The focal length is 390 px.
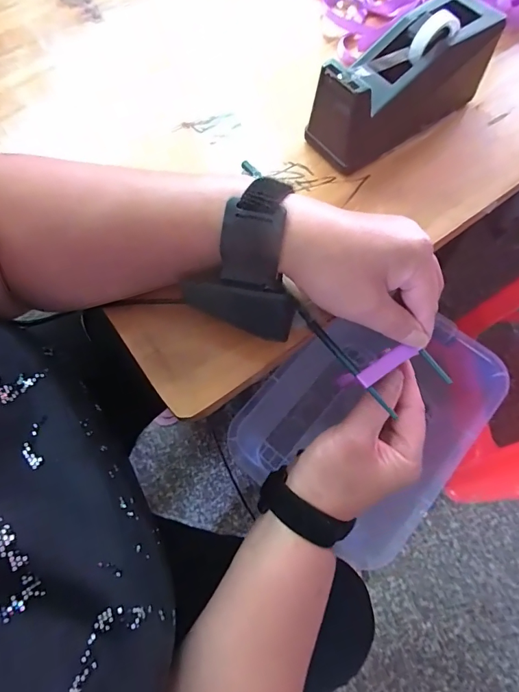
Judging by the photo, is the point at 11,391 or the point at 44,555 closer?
the point at 44,555

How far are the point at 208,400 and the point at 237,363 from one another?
0.109 ft

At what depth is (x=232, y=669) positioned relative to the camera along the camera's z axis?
245mm

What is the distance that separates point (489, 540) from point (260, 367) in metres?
0.870

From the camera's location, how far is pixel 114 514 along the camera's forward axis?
227 mm

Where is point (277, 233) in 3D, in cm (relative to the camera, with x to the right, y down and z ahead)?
(1.0, -6.5, 22.6)

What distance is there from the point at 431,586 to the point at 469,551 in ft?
0.371

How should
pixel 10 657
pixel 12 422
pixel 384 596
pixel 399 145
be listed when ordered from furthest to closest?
pixel 384 596, pixel 399 145, pixel 12 422, pixel 10 657

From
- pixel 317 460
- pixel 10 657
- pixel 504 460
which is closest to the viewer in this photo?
pixel 10 657

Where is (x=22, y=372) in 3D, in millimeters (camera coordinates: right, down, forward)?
(-139, 16, 229)

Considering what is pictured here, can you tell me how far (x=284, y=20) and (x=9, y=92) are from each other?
30.9 cm

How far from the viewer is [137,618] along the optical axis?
0.197 meters

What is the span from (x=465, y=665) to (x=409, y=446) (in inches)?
32.16

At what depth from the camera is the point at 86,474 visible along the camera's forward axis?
0.742ft

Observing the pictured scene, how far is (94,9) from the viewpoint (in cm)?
43.9

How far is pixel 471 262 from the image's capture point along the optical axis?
1.027m

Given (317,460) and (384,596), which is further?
(384,596)

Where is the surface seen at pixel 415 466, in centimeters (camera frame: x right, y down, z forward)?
(10.4, 8.0, 26.1)

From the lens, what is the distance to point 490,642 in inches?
30.86

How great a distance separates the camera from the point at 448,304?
106.8cm

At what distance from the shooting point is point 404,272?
23.1 centimetres

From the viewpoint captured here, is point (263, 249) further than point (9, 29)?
No

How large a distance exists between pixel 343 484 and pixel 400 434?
0.056 m
